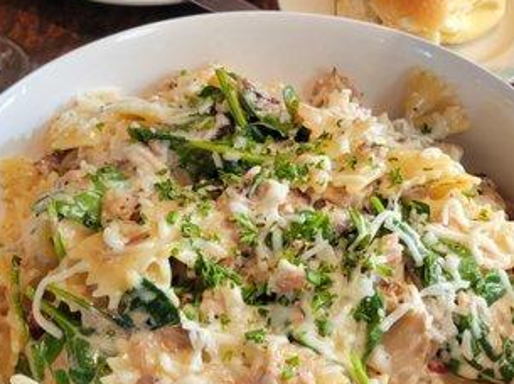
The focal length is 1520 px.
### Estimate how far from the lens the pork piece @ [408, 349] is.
0.488 metres from the camera.

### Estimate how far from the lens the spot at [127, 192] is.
0.506 metres from the camera.

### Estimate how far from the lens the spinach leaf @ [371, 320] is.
0.484 metres from the camera.

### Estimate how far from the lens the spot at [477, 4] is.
0.705 metres from the camera.

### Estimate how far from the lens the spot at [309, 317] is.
0.480 metres from the camera.

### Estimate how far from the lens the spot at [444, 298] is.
0.495 metres from the camera.

